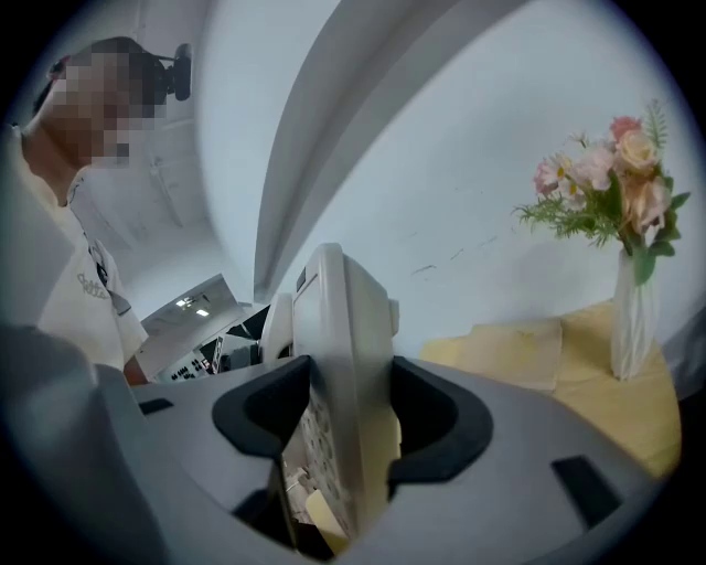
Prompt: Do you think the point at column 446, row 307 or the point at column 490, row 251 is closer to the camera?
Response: the point at column 490, row 251

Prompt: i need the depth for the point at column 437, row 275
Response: 430 mm

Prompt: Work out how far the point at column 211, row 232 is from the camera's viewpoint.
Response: 2385 mm

